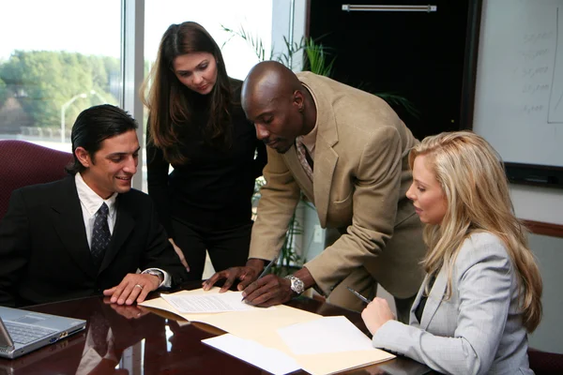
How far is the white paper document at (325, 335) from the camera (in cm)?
147.3
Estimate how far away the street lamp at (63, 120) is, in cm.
297.9
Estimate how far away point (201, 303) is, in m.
1.72
